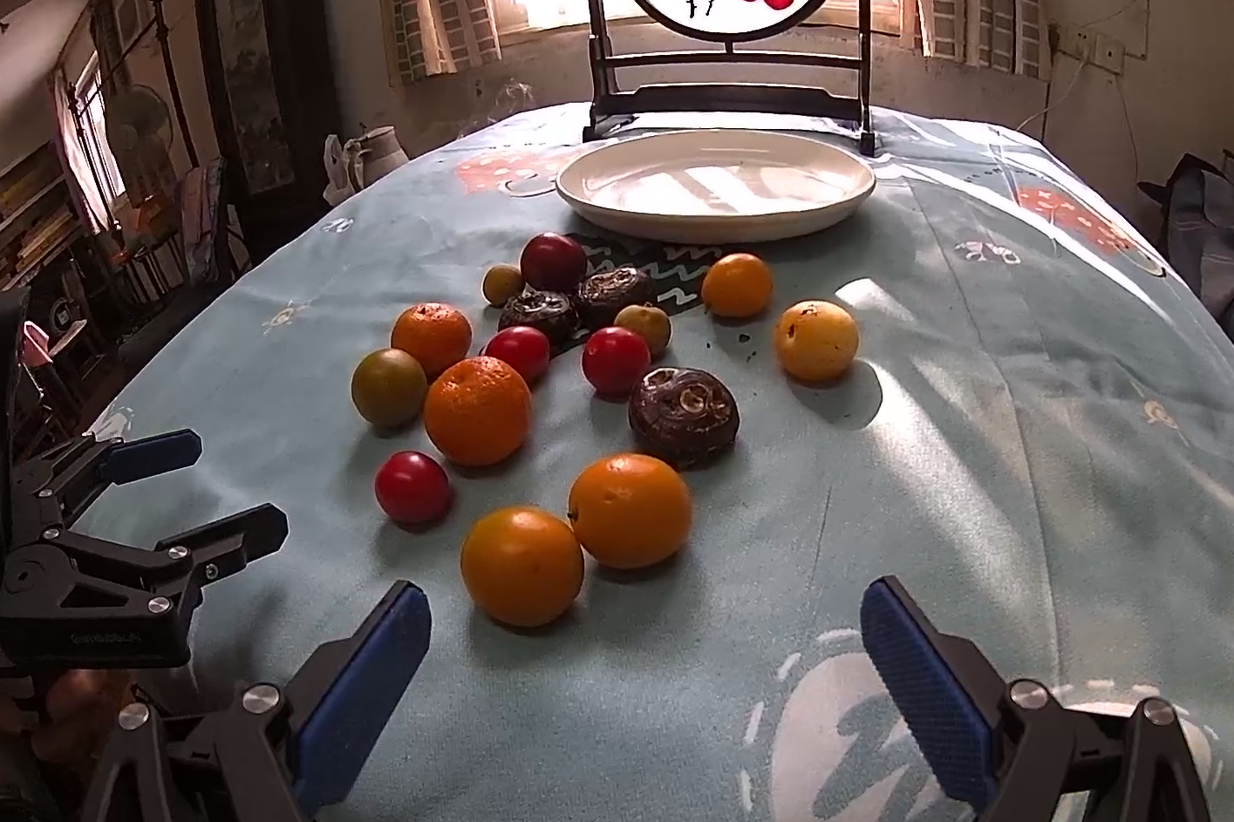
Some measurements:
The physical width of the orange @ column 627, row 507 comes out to 4 cm.
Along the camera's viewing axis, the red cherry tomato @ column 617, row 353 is 23 cm out.
